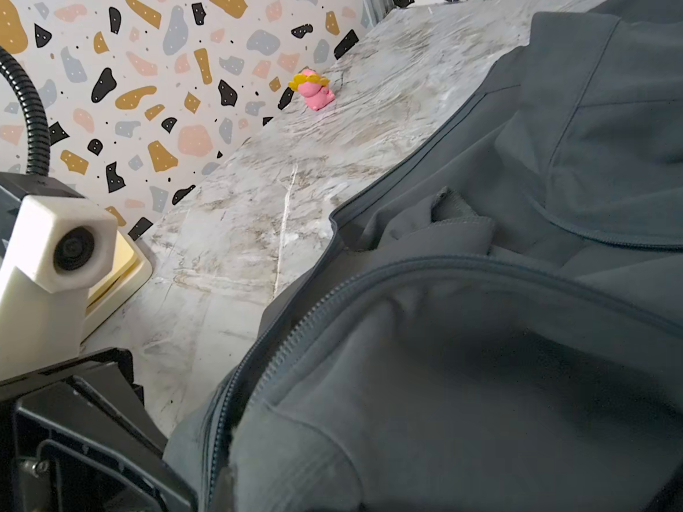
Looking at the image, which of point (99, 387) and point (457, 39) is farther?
point (457, 39)

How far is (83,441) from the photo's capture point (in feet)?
0.390

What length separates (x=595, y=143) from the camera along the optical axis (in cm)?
29.4

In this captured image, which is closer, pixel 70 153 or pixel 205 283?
pixel 205 283

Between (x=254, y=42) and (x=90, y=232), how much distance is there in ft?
1.983

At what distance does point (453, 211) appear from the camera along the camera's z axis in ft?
1.000

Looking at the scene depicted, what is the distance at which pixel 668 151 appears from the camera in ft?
0.943

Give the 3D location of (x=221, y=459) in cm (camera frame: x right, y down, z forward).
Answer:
(-3.7, 5.9, 11.3)

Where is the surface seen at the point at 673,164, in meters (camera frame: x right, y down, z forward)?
(0.191, -0.051, 0.289)

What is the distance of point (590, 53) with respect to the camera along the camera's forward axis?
30.5 cm

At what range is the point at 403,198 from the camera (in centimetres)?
34.4

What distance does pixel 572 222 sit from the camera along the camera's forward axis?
0.288m

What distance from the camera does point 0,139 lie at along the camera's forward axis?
45.2 centimetres

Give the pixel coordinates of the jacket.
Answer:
(546, 342)

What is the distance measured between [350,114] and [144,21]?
1.087ft

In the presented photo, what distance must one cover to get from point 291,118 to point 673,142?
1.446 ft

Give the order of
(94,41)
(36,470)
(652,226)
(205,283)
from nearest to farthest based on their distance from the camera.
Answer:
1. (36,470)
2. (652,226)
3. (205,283)
4. (94,41)

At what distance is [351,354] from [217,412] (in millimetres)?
47
